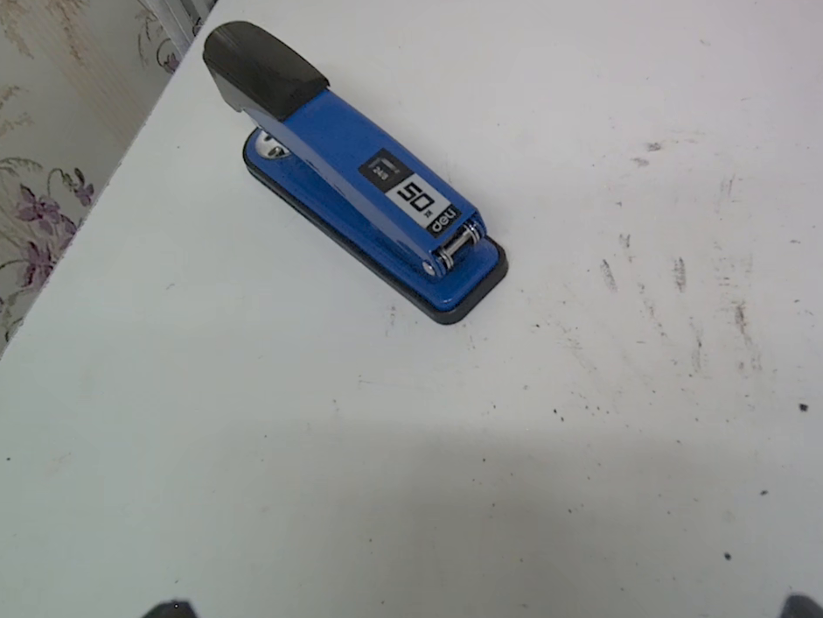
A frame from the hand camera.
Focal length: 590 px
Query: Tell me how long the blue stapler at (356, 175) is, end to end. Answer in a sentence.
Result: It measures roughly 14.5 cm.
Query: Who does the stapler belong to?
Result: The photo can't tell me that.
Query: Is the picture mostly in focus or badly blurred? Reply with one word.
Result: Focused
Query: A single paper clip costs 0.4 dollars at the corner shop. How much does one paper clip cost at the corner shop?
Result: 0.4 dollars
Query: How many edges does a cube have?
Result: Twelve edges
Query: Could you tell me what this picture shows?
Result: A blue and black stapler sits on a scuffed white surface, with floral-patterned wallpaper or fabric visible in the top left corner.
